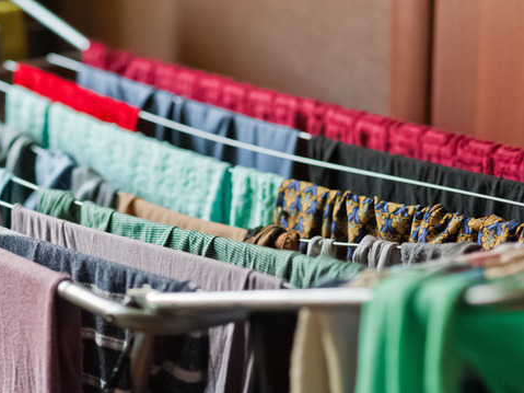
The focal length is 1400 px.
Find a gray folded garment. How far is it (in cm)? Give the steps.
Pixel: (434, 251)
Opposite edges: (402, 254), (480, 246)
Span in pixels = √((480 - 402)² + (254 - 246)²) = 78 px
Real span ≈ 9.8 cm
Depth = focal length × real span / span in pixels = 1400 × 9.8 / 78 = 175.9 cm
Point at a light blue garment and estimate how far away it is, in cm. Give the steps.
Pixel: (201, 123)
Opposite edges: (79, 74), (291, 162)
Span in pixels = √((291 - 79)² + (162 - 74)²) = 230 px
Real span ≈ 37.6 cm
Depth = focal length × real span / span in pixels = 1400 × 37.6 / 230 = 228.9 cm
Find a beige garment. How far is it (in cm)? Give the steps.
Pixel: (175, 218)
Opposite edges: (117, 201), (244, 237)
Span in pixels = √((244 - 117)² + (237 - 201)²) = 132 px
Real span ≈ 18.8 cm
Depth = focal length × real span / span in pixels = 1400 × 18.8 / 132 = 199.4 cm
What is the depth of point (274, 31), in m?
2.69
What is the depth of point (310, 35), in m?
2.60
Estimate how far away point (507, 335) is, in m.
1.37
